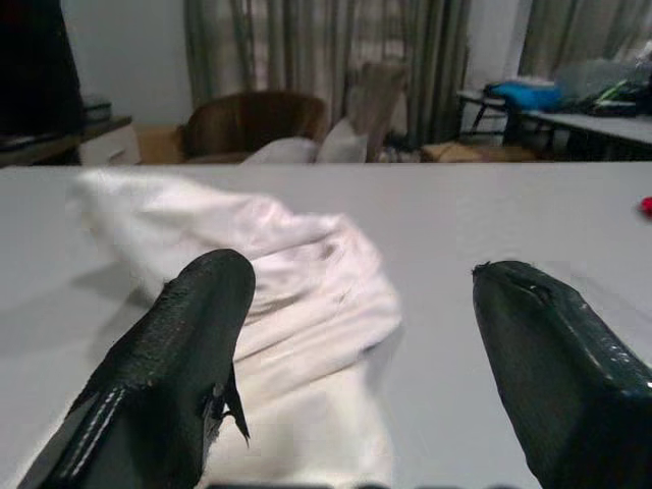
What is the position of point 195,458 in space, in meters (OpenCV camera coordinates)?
(-0.023, 0.036, 0.071)

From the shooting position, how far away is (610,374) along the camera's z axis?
61mm

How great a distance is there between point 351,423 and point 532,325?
167 mm

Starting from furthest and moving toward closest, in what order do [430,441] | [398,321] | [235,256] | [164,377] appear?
[398,321]
[430,441]
[235,256]
[164,377]

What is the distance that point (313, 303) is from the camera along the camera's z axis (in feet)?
1.058

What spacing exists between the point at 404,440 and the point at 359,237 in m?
0.250

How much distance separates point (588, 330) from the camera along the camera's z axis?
2.67 inches

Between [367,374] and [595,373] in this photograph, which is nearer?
[595,373]

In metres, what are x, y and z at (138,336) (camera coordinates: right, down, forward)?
(-0.030, 0.014, 0.066)

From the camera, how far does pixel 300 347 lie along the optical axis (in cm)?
27.9

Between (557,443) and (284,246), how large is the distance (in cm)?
31.7

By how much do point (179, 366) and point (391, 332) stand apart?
246mm

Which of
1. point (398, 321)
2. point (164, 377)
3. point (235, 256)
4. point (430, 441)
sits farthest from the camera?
point (398, 321)

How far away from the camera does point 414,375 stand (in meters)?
0.259

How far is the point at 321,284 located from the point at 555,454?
276 millimetres

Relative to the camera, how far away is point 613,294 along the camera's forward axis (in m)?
0.345

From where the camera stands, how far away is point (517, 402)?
8.3cm

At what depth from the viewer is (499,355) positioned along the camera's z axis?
89mm

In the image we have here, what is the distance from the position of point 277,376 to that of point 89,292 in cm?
20.0

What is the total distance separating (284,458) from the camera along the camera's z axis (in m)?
0.202

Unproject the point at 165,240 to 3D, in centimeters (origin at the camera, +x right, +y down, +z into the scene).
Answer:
(-11.6, -0.4, 29.6)

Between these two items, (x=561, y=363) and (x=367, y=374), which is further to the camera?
(x=367, y=374)

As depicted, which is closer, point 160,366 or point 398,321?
point 160,366
